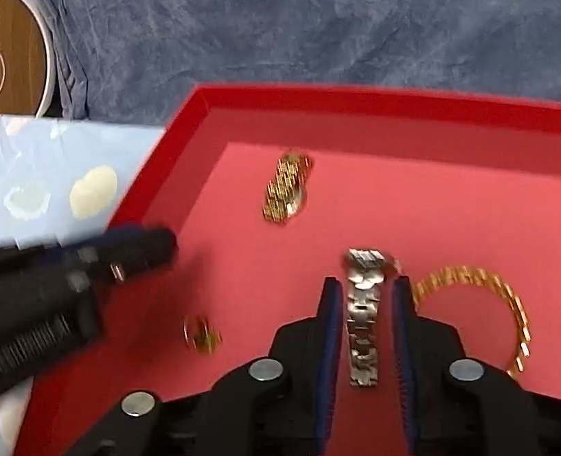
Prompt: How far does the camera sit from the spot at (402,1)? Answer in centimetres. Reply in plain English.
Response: The spot at (402,1) sits about 53.2 centimeters away.

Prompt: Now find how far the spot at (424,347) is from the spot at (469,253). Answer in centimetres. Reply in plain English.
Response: It comes to 10.9 centimeters.

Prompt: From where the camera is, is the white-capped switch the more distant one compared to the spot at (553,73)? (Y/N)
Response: This image doesn't seem to have a white-capped switch in it.

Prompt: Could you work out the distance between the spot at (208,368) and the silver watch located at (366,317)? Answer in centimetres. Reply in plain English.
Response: roughly 8.0 centimeters

